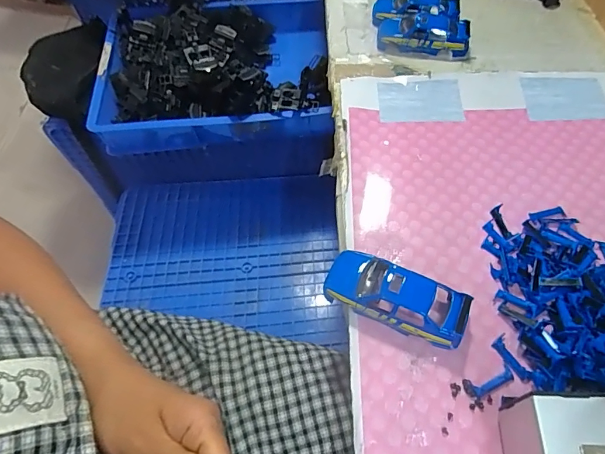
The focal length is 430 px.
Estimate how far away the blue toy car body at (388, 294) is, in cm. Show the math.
Opposite edges: (330, 269), (466, 327)
Physical size ≈ 13.3 cm
Size in pixels = √((466 − 330)² + (327 − 269)²) = 148 px
Depth = focal length × physical size / size in pixels = 430 × 13.3 / 148 = 38.6 cm
